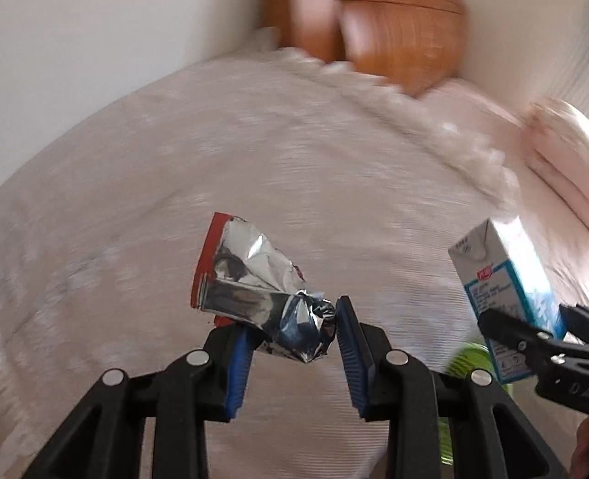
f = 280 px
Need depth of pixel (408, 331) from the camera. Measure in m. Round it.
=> 0.22 metres
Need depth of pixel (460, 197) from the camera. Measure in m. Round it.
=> 0.32 metres
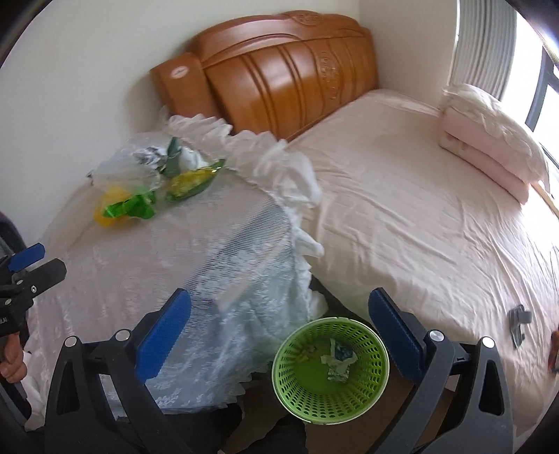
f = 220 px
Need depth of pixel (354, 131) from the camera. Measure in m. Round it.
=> 0.91 metres
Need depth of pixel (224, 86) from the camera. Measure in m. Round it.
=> 0.57 metres
